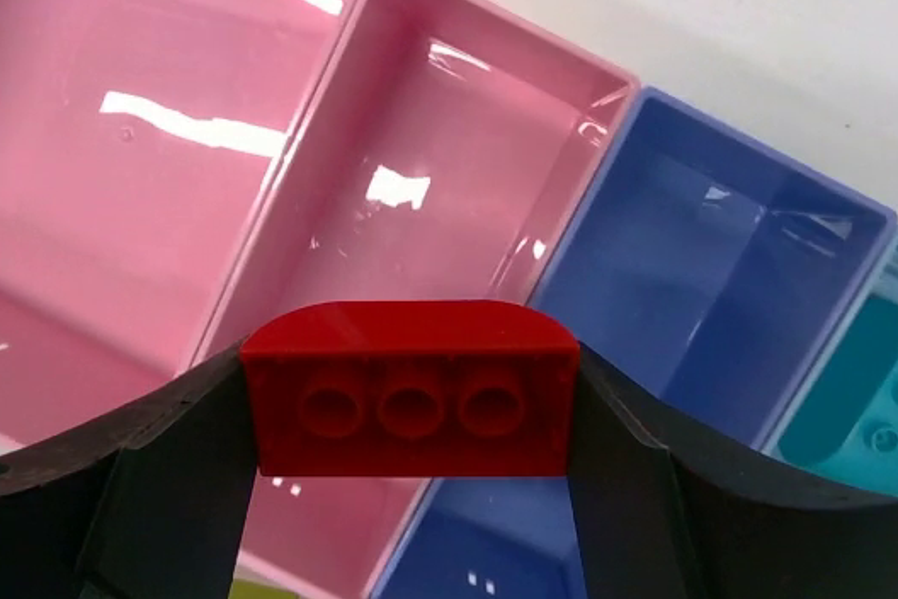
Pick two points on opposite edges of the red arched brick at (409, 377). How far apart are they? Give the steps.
Actual span ≈ 3.5 cm
Edges: (409, 302), (409, 477)
Span in the image = 477 − 302 = 175 px
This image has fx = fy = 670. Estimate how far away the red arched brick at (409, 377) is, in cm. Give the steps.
Depth = focal length × actual span ÷ span in the image = 670 × 3.5 ÷ 175 = 13.4 cm
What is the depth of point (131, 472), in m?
0.083
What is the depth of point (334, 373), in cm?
12.2
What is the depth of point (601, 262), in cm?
24.3
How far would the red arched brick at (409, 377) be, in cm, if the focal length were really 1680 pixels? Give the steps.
Depth = focal length × actual span ÷ span in the image = 1680 × 3.5 ÷ 175 = 33.6 cm
